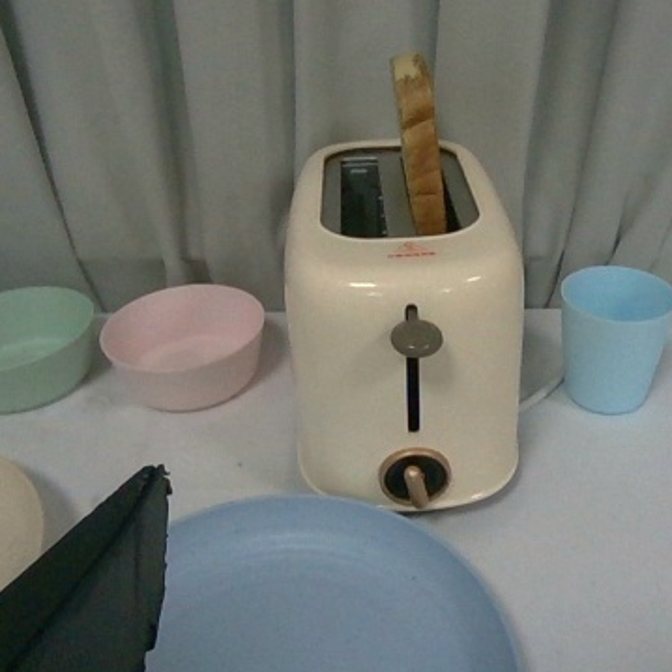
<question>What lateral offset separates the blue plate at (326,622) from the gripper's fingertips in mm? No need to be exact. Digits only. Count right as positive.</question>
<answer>-37</answer>
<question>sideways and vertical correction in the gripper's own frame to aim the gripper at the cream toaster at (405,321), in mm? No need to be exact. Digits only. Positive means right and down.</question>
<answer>[2, 115]</answer>
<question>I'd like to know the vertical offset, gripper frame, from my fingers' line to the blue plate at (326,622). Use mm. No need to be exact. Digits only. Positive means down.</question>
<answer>253</answer>
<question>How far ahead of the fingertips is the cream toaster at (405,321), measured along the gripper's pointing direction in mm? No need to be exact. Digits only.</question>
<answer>227</answer>
